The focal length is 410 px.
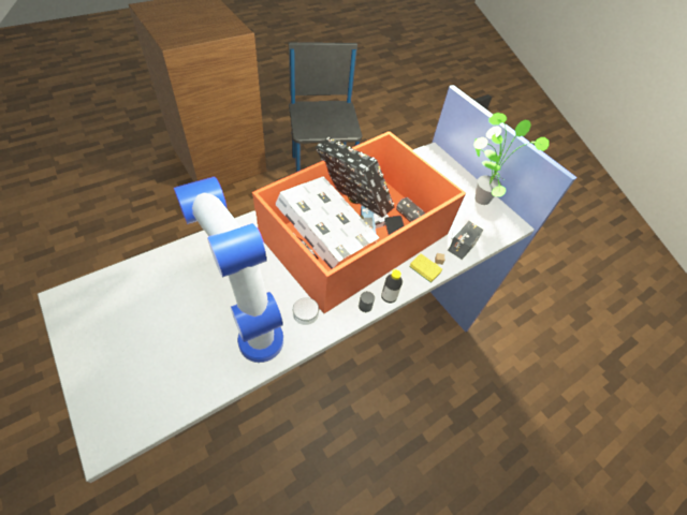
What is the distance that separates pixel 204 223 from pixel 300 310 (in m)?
0.411

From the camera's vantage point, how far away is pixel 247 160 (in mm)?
2813

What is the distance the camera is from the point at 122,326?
4.071ft

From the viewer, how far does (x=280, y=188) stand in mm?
1376

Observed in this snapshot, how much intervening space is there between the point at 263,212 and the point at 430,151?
3.019 feet

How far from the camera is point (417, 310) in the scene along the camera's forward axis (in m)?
2.386

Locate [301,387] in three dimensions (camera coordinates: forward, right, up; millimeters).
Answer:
(2059, -213, -657)

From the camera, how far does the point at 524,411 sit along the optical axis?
6.822 ft

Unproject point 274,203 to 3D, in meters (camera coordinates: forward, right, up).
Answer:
(1.407, -0.238, 0.186)

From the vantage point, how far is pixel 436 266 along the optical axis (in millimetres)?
1441

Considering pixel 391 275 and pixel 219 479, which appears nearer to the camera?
pixel 391 275

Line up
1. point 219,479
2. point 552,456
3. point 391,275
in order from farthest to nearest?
point 552,456
point 219,479
point 391,275

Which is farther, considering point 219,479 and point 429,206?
point 219,479

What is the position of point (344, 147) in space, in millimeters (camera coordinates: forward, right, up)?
(1338, 2, 360)

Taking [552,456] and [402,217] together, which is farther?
[552,456]

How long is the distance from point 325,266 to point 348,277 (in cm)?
20.6

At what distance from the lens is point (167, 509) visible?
170.9 cm

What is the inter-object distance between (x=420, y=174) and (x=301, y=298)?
0.651m

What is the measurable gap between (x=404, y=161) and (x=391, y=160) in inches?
2.94

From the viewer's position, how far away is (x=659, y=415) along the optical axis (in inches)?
83.59

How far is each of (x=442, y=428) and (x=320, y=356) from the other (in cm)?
70.2

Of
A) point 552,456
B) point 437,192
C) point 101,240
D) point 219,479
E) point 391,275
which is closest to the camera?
point 391,275

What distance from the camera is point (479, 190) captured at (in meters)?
1.640
